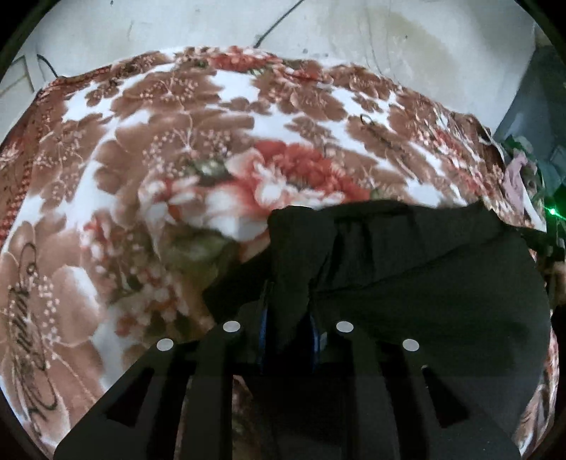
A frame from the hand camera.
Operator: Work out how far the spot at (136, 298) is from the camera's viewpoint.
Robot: About 114 millimetres.
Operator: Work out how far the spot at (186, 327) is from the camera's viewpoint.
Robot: About 116 millimetres.
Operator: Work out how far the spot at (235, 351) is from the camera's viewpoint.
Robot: About 70 millimetres.
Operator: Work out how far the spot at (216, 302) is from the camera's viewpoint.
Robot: About 122 millimetres.
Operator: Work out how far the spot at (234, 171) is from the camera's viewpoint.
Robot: About 200 millimetres.
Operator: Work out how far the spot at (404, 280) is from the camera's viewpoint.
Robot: About 163 millimetres.
